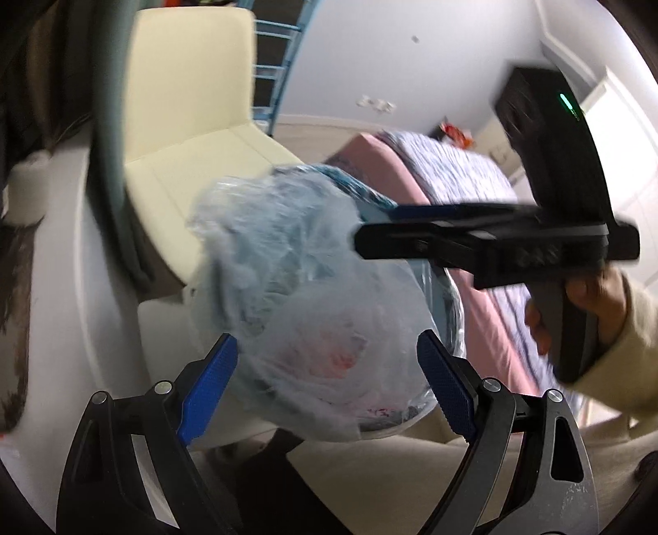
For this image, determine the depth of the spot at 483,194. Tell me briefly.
Looking through the camera, the spot at 483,194 is about 116 centimeters away.
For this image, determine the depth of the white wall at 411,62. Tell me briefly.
Looking through the camera, the white wall at 411,62 is about 143 centimeters away.
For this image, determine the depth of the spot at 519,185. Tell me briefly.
Looking through the camera, the spot at 519,185 is about 211 centimeters away.
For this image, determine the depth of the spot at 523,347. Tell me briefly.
Looking through the camera, the spot at 523,347 is about 66 centimeters away.
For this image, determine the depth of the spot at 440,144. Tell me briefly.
Looking through the camera, the spot at 440,144 is about 116 centimeters away.
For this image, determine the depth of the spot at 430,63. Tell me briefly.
Looking through the camera, the spot at 430,63 is about 148 centimeters away.
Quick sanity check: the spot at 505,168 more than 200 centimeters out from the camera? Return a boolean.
true
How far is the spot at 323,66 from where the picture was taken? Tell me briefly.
Looking through the camera, the spot at 323,66 is about 124 centimeters away.
